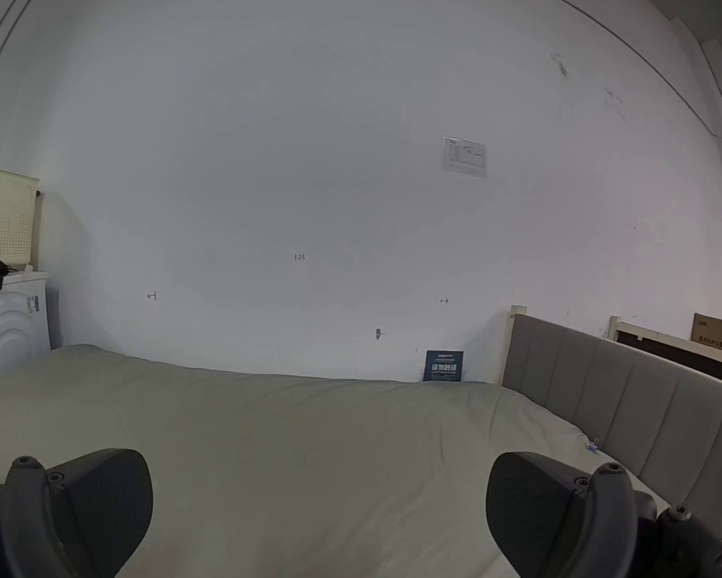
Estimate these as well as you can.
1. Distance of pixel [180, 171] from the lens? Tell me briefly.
Approximately 1059 mm.
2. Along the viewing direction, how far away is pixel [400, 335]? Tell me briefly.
1230 mm.
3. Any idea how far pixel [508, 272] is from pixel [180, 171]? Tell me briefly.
1495 mm
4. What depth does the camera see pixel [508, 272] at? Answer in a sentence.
Its depth is about 1280 mm.
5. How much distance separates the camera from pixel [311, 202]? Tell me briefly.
Around 1147 mm.
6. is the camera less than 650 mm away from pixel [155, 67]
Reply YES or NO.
NO
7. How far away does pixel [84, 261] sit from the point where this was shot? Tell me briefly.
Looks like 1013 mm.
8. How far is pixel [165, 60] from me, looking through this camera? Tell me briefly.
About 982 mm.
